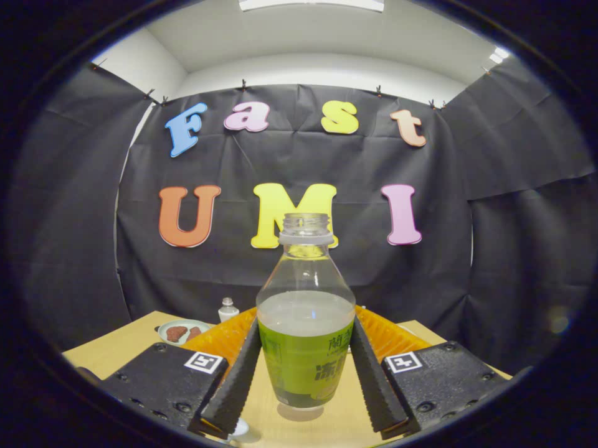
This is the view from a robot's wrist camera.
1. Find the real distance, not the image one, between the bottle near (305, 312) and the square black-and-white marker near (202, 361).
60 mm.
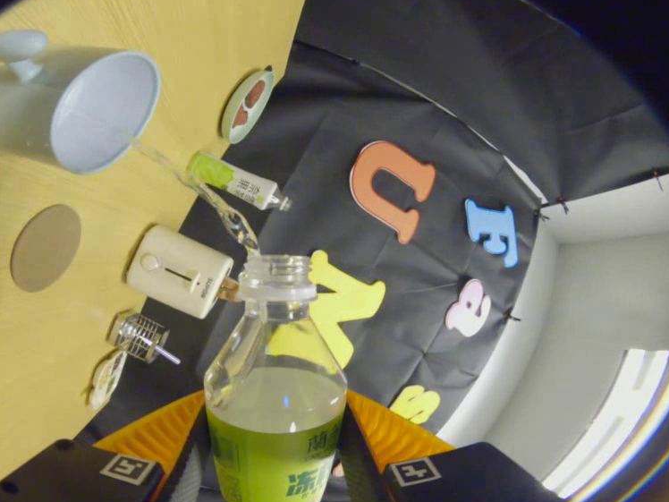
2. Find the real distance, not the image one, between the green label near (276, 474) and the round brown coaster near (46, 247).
358 mm.
